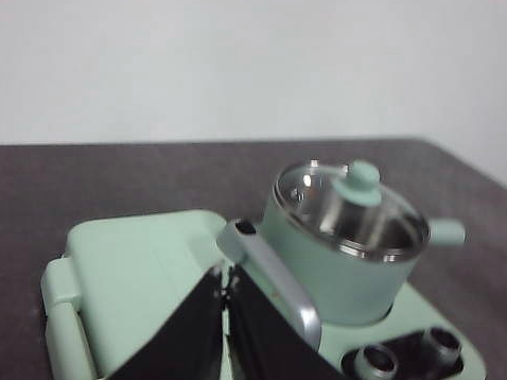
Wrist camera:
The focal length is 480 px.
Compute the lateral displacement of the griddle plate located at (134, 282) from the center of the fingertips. 7.6 cm to the left
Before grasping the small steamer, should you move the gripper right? yes
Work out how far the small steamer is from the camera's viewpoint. 42.1 cm
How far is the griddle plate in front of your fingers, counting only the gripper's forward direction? 22.8 cm
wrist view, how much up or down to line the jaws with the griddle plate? 16.0 cm down
